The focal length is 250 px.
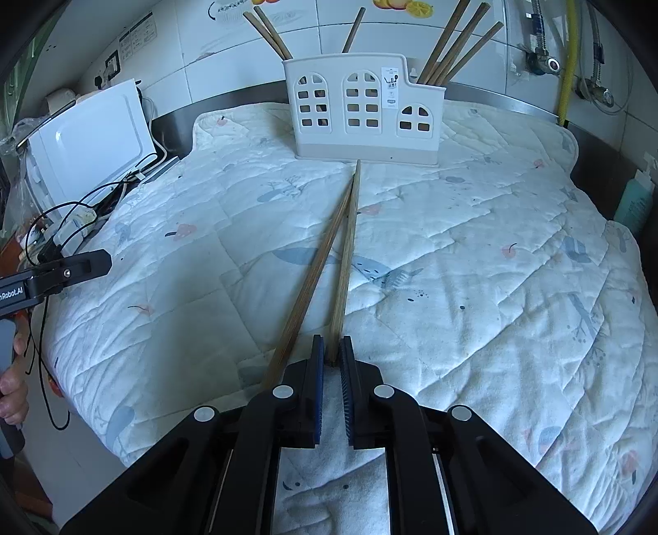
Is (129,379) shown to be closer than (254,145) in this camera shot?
Yes

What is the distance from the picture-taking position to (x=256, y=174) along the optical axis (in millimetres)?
290

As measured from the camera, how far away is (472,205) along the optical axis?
0.210m

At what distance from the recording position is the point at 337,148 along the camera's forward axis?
29.0cm

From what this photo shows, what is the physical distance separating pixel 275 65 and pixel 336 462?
56.1cm

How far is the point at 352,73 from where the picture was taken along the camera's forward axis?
21.2cm

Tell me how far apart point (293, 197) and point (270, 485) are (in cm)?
23.4

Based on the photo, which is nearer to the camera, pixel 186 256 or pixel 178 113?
pixel 186 256

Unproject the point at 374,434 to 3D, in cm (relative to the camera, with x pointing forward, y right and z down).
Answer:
(6.3, 1.4, 4.5)

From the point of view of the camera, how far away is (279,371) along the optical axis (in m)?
0.120

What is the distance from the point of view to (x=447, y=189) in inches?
9.13

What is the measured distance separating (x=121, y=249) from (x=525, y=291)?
0.383m

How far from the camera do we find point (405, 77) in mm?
201

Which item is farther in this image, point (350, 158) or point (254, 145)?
point (254, 145)

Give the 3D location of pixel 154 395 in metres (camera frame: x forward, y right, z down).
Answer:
(0.110, -0.101, 0.067)

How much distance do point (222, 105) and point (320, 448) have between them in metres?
0.589

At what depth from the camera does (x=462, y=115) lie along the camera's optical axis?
12.03 inches
